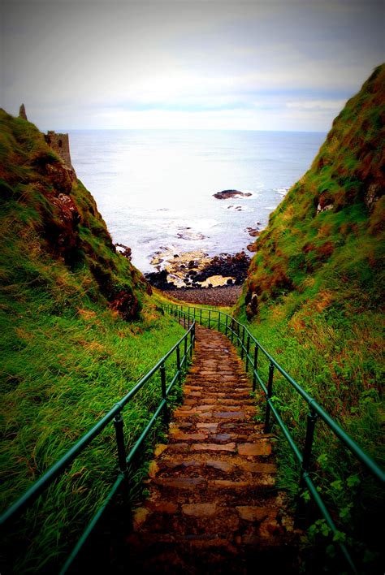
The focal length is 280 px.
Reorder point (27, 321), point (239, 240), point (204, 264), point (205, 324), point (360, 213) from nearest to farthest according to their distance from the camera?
point (27, 321) → point (360, 213) → point (205, 324) → point (204, 264) → point (239, 240)

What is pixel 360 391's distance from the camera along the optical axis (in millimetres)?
3486

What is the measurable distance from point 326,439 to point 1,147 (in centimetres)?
900

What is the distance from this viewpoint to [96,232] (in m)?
10.6

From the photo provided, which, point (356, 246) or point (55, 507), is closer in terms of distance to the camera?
point (55, 507)

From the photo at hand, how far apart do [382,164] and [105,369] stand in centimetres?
913

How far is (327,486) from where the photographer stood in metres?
2.49

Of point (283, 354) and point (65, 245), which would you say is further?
point (65, 245)

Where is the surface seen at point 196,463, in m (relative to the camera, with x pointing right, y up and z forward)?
(0.04, -1.95, 3.11)

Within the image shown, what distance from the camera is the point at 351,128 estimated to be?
1047 cm

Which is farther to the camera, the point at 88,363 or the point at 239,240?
the point at 239,240

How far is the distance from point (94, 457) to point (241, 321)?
38.2 ft

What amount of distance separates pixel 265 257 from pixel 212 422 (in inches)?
396

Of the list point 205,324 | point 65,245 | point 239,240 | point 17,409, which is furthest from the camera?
point 239,240

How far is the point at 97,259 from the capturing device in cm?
896

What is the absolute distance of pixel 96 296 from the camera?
24.4 feet

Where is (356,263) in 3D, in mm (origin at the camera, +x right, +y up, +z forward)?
(4306, 627, 7332)

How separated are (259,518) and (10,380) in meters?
3.08

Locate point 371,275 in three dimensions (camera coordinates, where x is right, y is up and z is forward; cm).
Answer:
(431, 28, 673)

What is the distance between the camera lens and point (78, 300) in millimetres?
6395

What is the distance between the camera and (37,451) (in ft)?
8.13

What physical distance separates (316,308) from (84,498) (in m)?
6.80

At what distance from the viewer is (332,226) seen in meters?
9.38
